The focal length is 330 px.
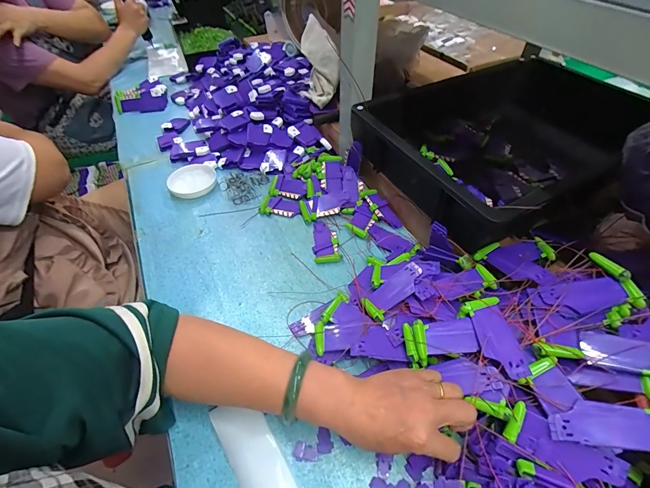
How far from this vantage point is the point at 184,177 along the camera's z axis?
0.664 m

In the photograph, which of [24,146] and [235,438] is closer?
[235,438]

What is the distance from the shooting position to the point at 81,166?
1.215m

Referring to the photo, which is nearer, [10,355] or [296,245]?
[10,355]

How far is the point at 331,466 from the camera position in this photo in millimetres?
348

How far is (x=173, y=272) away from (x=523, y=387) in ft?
1.605

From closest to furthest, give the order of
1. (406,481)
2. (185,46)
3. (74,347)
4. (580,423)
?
(74,347)
(580,423)
(406,481)
(185,46)

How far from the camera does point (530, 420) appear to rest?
323 mm

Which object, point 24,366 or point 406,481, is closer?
point 24,366

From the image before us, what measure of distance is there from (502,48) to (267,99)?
2.484ft

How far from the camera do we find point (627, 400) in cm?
30.0

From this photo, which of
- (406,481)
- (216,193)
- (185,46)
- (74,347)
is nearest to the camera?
(74,347)

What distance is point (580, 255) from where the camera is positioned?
1.294 feet

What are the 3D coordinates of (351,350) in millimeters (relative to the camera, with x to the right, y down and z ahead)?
(31, 126, 393)

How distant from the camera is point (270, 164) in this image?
26.80 inches

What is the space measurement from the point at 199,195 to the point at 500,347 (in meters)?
0.559

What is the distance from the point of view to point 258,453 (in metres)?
0.350

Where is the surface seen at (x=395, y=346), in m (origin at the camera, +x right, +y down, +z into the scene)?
(0.084, 0.121, 0.392)

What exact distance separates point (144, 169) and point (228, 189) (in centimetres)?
23.0

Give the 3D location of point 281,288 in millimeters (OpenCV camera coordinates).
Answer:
(-66, 66, 498)

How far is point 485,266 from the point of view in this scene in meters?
0.428

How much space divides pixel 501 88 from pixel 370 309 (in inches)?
21.23

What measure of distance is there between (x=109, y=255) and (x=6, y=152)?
0.319 metres
